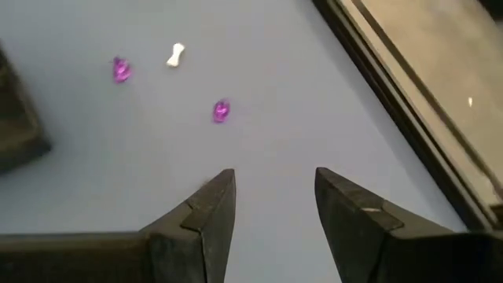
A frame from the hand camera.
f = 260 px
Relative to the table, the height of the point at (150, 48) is 0 cm.
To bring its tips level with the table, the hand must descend 12 cm.
